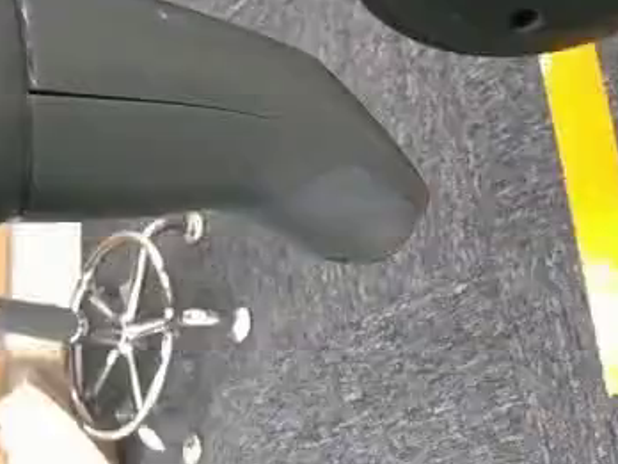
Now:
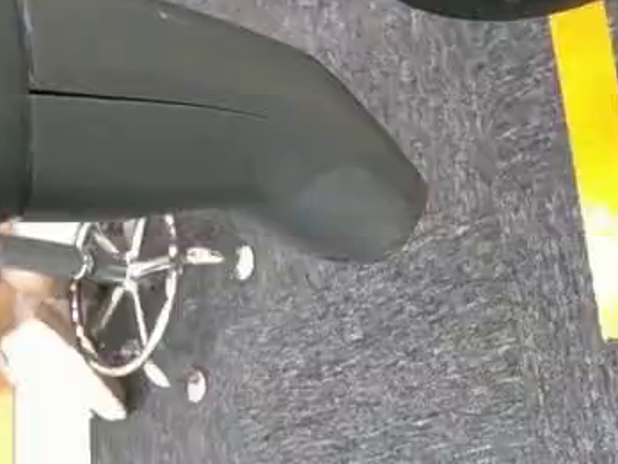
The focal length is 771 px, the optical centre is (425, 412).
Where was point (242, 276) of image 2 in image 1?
[238, 338]
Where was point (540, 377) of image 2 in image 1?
[545, 435]
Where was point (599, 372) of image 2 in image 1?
[605, 429]
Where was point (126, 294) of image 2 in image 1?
[122, 356]
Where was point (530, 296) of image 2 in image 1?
[531, 352]
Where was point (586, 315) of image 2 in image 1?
[591, 371]
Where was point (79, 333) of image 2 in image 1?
[73, 396]
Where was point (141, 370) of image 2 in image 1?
[135, 434]
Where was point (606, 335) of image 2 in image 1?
[611, 390]
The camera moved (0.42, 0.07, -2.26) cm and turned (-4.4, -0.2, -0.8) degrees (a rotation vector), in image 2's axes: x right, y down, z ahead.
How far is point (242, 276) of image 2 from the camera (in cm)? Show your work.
Match in image 1: (238, 338)
Lens distortion: small
With the camera's turn undone = (238, 338) rotated by (4.4, 0.2, 0.8) degrees = (240, 275)
Disparity in x = 240 - 242 = -2 px, too small to triangulate
Estimated depth ≈ 112.2 cm
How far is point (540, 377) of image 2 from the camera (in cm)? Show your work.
Match in image 1: (545, 435)
Lens distortion: small
With the camera's turn undone = (545, 435) rotated by (4.4, 0.2, 0.8) degrees = (548, 377)
Disparity in x = 548 - 540 = 8 px, too small to triangulate
Estimated depth ≈ 80.7 cm
